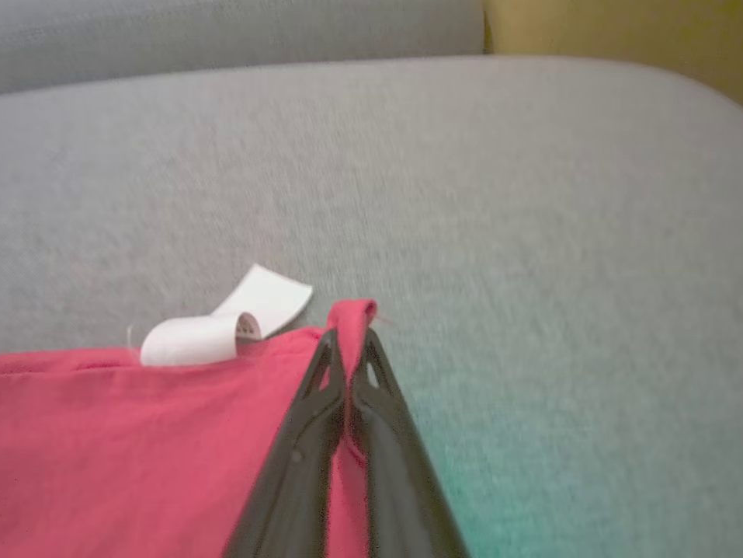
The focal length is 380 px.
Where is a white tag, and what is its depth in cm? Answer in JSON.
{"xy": [189, 341], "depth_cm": 11.2}
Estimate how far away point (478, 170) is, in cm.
18.0
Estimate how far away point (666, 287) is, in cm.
15.2
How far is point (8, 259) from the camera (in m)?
0.148
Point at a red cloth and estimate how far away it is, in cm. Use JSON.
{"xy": [41, 454], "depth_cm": 10.6}
